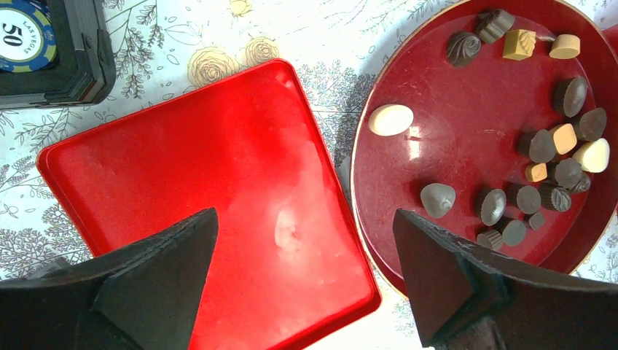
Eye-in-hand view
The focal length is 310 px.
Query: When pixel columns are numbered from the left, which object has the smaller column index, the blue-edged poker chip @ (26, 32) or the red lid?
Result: the blue-edged poker chip
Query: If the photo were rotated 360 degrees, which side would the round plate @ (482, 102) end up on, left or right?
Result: right
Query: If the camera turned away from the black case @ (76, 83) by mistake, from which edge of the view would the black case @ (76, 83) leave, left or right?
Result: left
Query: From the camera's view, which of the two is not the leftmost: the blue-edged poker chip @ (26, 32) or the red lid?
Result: the red lid
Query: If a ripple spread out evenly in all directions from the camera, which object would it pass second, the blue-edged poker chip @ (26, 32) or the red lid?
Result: the red lid
